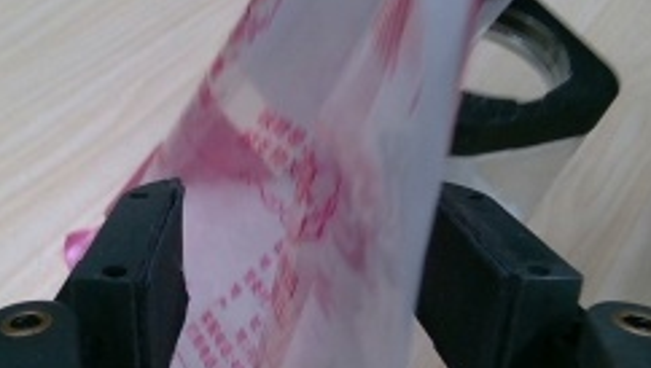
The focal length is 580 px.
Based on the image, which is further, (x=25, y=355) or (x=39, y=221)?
(x=39, y=221)

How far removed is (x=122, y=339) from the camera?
74mm

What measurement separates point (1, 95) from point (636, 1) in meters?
0.40

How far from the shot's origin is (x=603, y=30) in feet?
1.29

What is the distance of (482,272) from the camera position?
7.8 cm

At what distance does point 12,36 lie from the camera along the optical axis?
0.30 meters

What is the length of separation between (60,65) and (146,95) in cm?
5.0

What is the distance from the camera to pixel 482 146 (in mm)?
180

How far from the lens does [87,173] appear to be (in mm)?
247

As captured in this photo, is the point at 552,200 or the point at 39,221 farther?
the point at 552,200

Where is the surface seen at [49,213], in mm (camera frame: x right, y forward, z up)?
(-114, 229, -12)

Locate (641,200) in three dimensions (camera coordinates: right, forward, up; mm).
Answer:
(148, 292, -8)

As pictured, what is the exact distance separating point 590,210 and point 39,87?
27.0 centimetres

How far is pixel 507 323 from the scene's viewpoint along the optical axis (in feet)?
0.24

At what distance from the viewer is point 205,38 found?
32.6cm

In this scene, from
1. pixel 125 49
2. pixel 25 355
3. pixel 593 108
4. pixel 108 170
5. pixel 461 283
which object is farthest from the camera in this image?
pixel 125 49

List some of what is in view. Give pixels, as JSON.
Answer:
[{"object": "packet", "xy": [297, 256]}]
